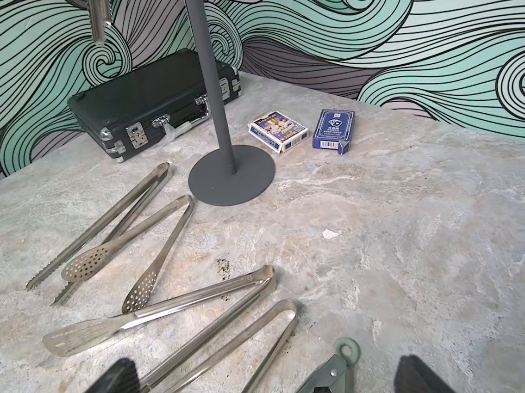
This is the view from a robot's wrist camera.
To sit at the horizontal centre of the frame, the black case seen at (124, 111) should move right.
Since the black case seen at (124, 111) won't move, the blue box seen at (334, 128) must go to the left in the image to meet it.
